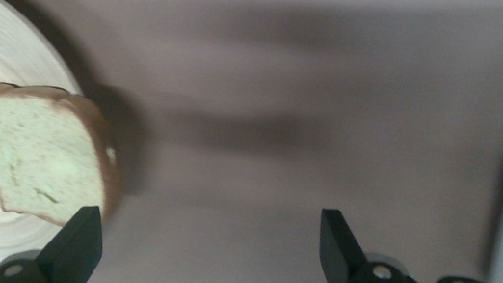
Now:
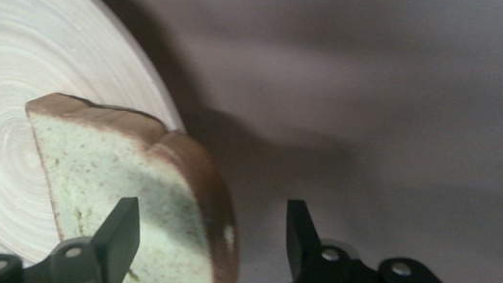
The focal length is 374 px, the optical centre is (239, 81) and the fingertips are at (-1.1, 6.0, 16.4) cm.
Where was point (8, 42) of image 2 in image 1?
out of view
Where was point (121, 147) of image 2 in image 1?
[38, 106]
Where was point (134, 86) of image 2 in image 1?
[47, 69]
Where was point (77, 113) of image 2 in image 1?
[6, 91]
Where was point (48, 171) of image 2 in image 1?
out of view
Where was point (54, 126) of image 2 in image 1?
out of view
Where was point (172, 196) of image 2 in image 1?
[73, 132]
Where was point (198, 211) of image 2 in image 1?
[89, 137]
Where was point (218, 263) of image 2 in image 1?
[104, 170]
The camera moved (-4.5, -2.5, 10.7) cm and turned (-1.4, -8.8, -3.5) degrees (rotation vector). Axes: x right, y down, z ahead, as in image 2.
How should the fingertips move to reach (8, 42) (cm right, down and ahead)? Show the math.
Same point in image 1: out of view, so can't triangulate
Depth by eye ≈ 22.6 cm
Right of the camera = (x − centre x) × depth / focal length = (8 − 239) × 22.6 / 374 = -14.0 cm
Down from the camera = (y − centre y) × depth / focal length = (42 − 81) × 22.6 / 374 = -2.4 cm
Offset = (right, down, depth) − fingertips = (-14.0, -2.4, 22.6) − (-1.1, 6.0, 16.4) = (-12.9, -8.4, 6.2) cm
Between the fingers? no
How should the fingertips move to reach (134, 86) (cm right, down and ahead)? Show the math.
Same point in image 1: (47, 69)
Lens distortion: small
With the camera's turn undone = (47, 69) rotated by (1.4, 8.8, 3.5) degrees = (116, 52)
Shift in y = 52 − 86 = -34 px
Pixels from centre = 52 − 81 = -29 px
Depth = (focal length × move down − pixels from centre × move ahead) / shift = (374 × (-2.5) − (-29) × 10.7) / (-34) = (-935 − (-310.3)) / (-34) = -624.7 / (-34) = 18.4 cm
Right of the camera = (x − centre x) × depth / focal length = (134 − 239) × 18.4 / 374 = -5.2 cm
Down from the camera = (y − centre y) × depth / focal length = (86 − 81) × 18.4 / 374 = 0.2 cm
Offset = (right, down, depth) − fingertips = (-5.2, 0.2, 18.4) − (-1.1, 6.0, 16.4) = (-4.1, -5.8, 2.0) cm
Between the fingers? no
